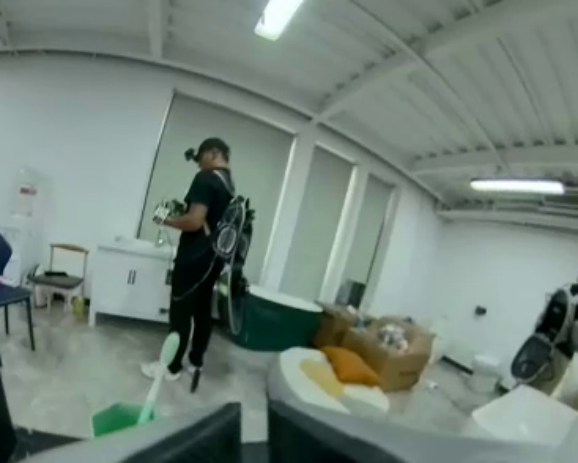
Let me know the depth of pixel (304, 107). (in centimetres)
Close to 275.3 cm.

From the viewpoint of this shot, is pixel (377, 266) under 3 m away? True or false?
false

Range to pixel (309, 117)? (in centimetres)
I'd say 305.8 cm.

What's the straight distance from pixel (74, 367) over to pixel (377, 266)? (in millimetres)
Around 3875 mm, point to point.

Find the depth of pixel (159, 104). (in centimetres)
The depth is 229.0 cm.

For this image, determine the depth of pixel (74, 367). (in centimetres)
It's 97.5 cm away.

